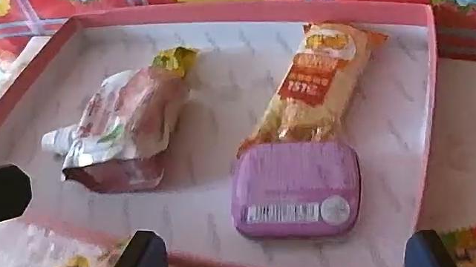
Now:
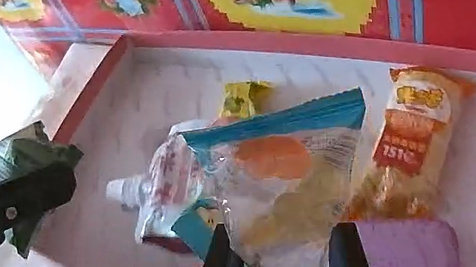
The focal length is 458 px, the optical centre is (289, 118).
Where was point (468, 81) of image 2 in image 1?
[378, 33]
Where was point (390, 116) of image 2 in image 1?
[297, 59]
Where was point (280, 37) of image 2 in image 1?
[207, 6]
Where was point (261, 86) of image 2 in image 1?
[188, 50]
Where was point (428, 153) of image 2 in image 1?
[331, 87]
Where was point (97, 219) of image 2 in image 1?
[32, 172]
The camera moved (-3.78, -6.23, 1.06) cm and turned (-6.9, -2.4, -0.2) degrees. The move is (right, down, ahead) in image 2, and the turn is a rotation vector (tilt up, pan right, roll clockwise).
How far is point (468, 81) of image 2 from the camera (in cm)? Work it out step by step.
In image 1: (378, 33)
Lens distortion: too large to triangulate
Estimated depth ≈ 24.9 cm
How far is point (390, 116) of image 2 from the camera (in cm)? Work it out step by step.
In image 1: (297, 59)
Lens distortion: small
Corrected for the turn = (297, 59) rotated by (6.9, 2.4, 0.2) degrees = (317, 2)
Shift in y = 2 - 116 = -114 px
Pixels from centre = 2 - 118 = -116 px
Depth = (focal length × move down - pixels from centre × move ahead) / shift = (458 × (-6.23) - (-116) × 1.06) / (-114) = (-2853.34 - (-122.96)) / (-114) = -2730.38 / (-114) = 24.0 cm
